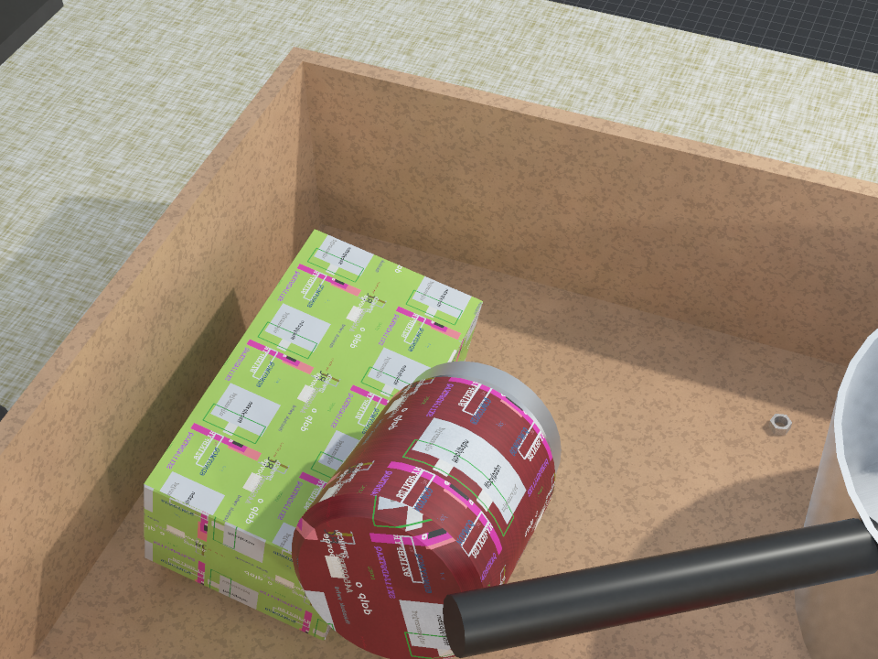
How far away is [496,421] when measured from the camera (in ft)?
1.805

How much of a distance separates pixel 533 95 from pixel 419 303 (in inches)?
10.66

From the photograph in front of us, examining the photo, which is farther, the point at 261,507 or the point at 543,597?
the point at 261,507

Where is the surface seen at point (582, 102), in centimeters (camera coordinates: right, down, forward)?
(9.2, -14.6, 88.7)

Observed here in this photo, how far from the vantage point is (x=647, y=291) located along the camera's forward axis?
0.746 metres

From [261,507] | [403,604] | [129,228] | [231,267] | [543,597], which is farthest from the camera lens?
[129,228]

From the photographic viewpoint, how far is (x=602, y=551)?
65.4 cm

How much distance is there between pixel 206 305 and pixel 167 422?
6.2 cm

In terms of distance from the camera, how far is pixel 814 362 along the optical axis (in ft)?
2.396

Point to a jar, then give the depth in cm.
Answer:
(428,508), 50.2 cm

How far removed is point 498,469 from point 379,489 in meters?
0.053

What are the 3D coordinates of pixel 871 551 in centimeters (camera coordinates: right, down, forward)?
(16.3, 8.4, 52.0)

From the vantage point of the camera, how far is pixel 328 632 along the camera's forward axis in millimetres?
628

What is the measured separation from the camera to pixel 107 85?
0.910 m

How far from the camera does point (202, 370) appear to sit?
2.332ft

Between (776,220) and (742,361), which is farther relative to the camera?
(742,361)

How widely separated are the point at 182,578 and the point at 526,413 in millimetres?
194

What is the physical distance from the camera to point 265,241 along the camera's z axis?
74.2cm
